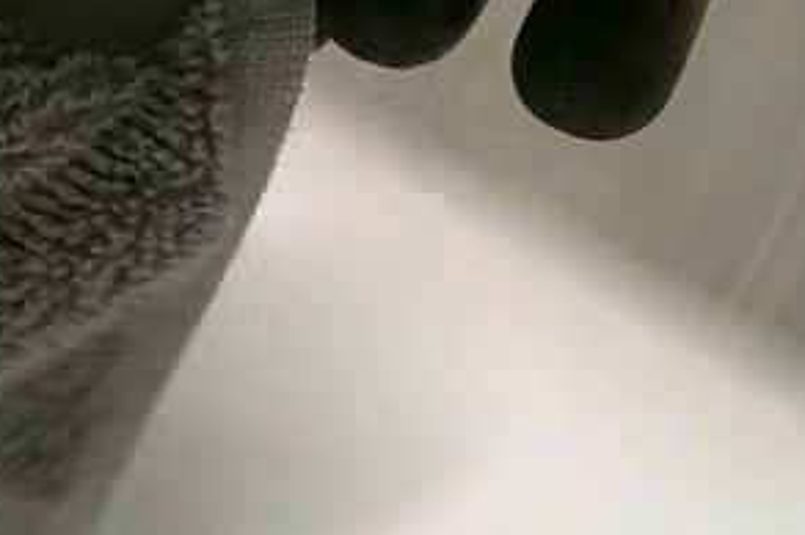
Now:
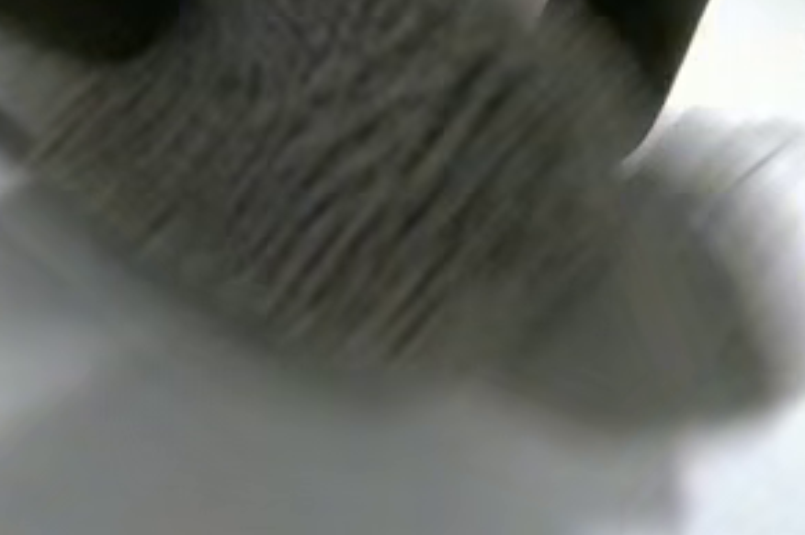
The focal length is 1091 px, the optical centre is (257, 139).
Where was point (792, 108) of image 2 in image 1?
out of view
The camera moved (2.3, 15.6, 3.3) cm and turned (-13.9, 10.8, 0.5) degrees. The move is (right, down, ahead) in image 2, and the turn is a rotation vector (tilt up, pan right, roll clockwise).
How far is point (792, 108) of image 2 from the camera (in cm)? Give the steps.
Match in image 1: out of view, so can't triangulate
Depth ≈ 35.3 cm
